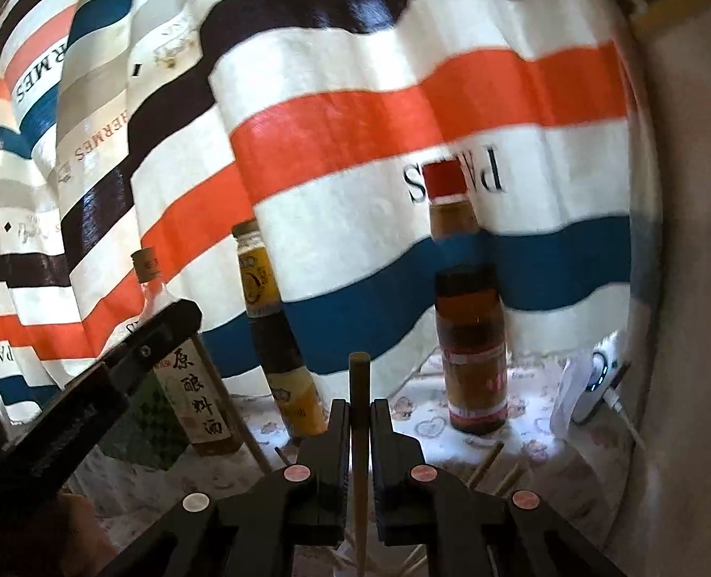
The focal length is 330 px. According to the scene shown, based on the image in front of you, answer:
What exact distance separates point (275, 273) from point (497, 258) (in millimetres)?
176

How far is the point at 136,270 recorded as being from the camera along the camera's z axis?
0.299 metres

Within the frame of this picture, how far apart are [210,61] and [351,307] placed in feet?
0.913

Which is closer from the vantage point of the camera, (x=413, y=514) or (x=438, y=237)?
(x=413, y=514)

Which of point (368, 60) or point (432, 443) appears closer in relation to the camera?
point (368, 60)

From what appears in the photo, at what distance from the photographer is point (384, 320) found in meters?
0.257

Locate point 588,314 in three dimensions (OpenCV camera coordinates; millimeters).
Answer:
(197, 17, 228)

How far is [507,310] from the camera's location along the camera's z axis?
0.256 meters

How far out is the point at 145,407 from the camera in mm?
319

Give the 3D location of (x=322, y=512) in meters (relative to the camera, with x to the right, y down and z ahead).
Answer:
(-0.008, 0.052, 0.064)

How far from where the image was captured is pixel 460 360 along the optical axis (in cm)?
27.7

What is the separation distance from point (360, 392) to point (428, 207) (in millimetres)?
214

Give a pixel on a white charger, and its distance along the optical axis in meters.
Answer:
(595, 386), 0.242 meters

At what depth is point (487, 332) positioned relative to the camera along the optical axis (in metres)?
0.267

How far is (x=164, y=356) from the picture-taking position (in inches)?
5.21

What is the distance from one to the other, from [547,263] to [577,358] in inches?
4.05

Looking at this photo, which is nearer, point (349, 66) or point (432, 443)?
point (349, 66)

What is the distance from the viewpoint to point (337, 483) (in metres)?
0.072
